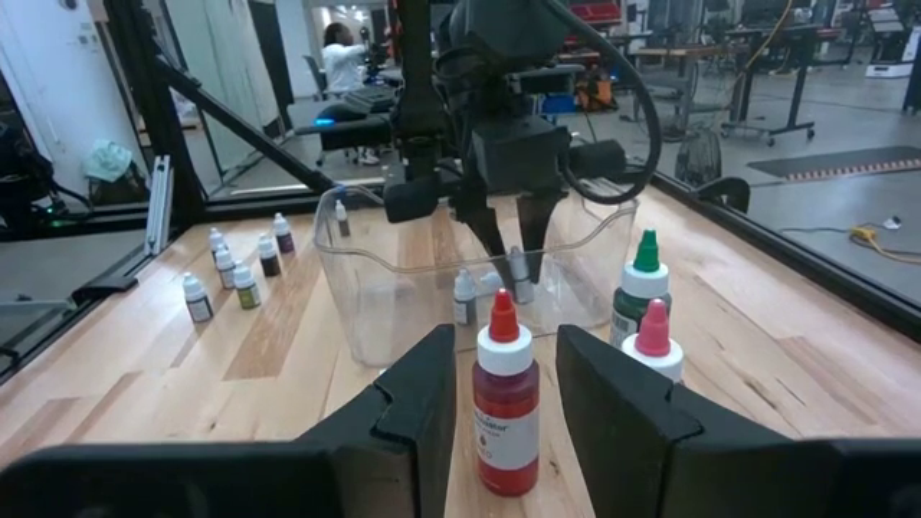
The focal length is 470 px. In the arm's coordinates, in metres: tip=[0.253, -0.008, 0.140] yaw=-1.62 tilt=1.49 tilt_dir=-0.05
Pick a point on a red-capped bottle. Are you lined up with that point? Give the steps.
Red-capped bottle: pixel (507, 371)
Going straight down, the gripper lands: below the image
Error right in the image ≈ 0.010 m
Error up in the image ≈ 0.089 m
Image right, in the arm's axes = (cos(yaw), sin(yaw)) = (cos(-1.62), sin(-1.62)) = (-0.049, -0.999)
Image up, in the arm's axes = (-sin(yaw), cos(yaw)) = (0.999, -0.049)
Move = error right * image right + error up * image up = 0.010 * (-0.049, -0.999) + 0.089 * (0.999, -0.049) = (0.088, -0.014) m
New position = tip + move = (0.253, -0.008) + (0.088, -0.014) = (0.341, -0.022) m
Distance to move = sqrt(0.088^2 + (-0.014)^2) = 0.089 m
Lined up (within 0.02 m)? 0.089 >= 0.02, so no
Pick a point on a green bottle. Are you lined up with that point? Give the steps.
Green bottle: pixel (643, 281)
Going straight down, the gripper lands: below the image
Error right in the image ≈ 0.099 m
Error up in the image ≈ 0.160 m
Image right, in the arm's axes = (cos(yaw), sin(yaw)) = (cos(-1.62), sin(-1.62)) = (-0.049, -0.999)
Image up, in the arm's axes = (-sin(yaw), cos(yaw)) = (0.999, -0.049)
Move = error right * image right + error up * image up = 0.099 * (-0.049, -0.999) + 0.160 * (0.999, -0.049) = (0.155, -0.107) m
New position = tip + move = (0.253, -0.008) + (0.155, -0.107) = (0.408, -0.115) m
Distance to move = sqrt(0.155^2 + (-0.107)^2) = 0.188 m
Lined up (within 0.02 m)? 0.188 >= 0.02, so no
